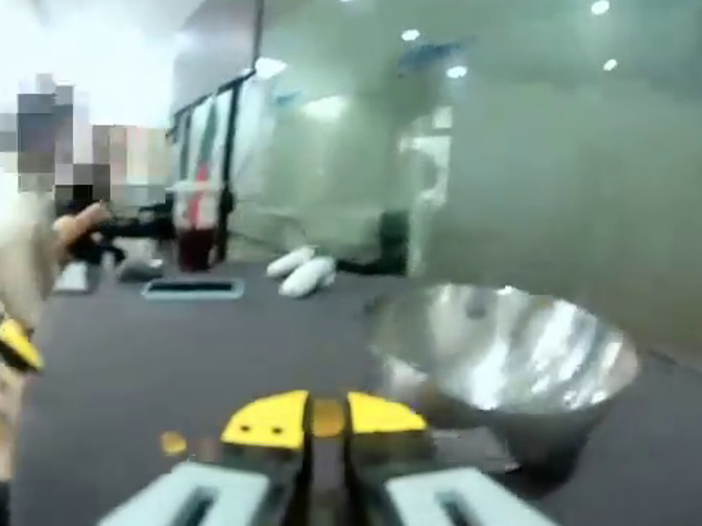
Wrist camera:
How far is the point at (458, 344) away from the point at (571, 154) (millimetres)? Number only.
438
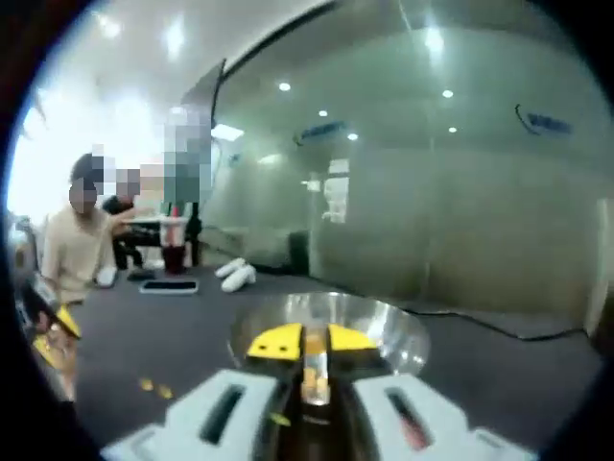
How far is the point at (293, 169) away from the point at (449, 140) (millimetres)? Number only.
569
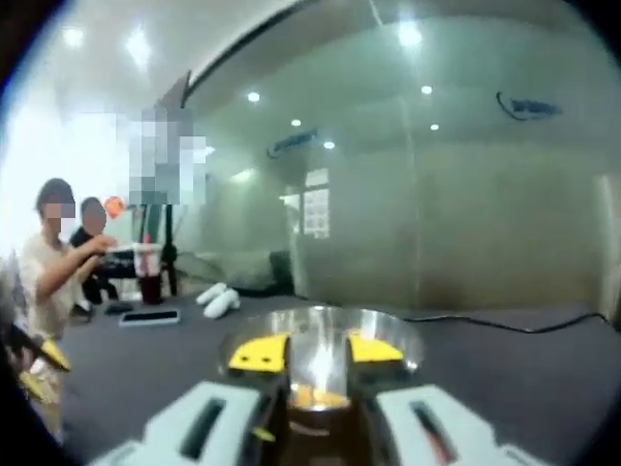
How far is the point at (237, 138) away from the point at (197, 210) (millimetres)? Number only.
498
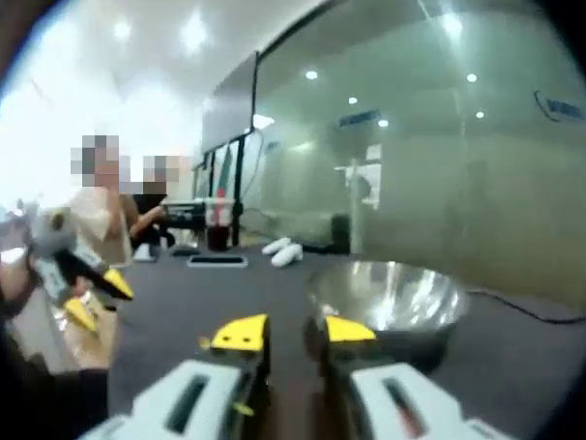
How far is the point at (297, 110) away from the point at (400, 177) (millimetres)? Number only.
684
